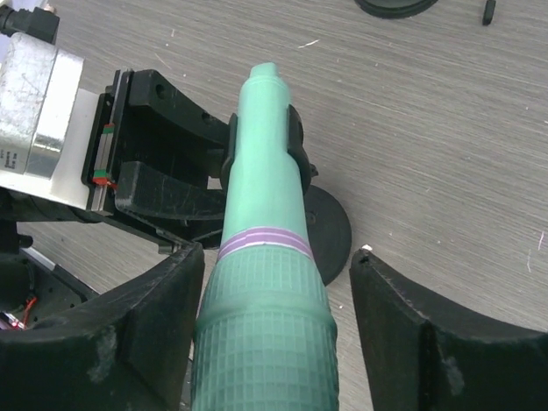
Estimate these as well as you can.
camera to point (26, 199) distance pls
It's roughly 22.4 centimetres from the lens.
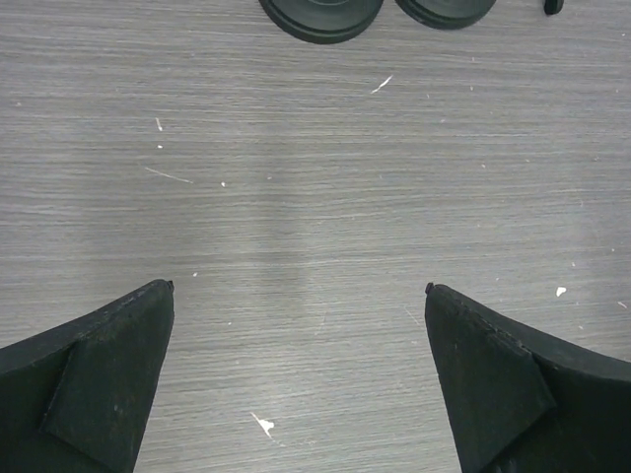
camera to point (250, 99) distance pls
It's roughly 34.0 centimetres from the lens.
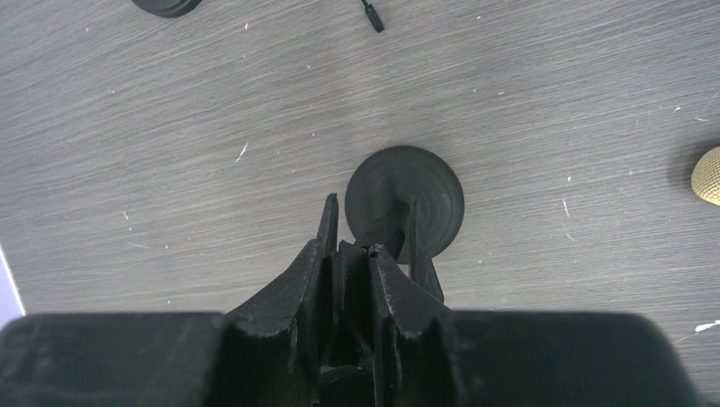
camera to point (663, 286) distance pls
It's roughly 30.1 centimetres from the lens.
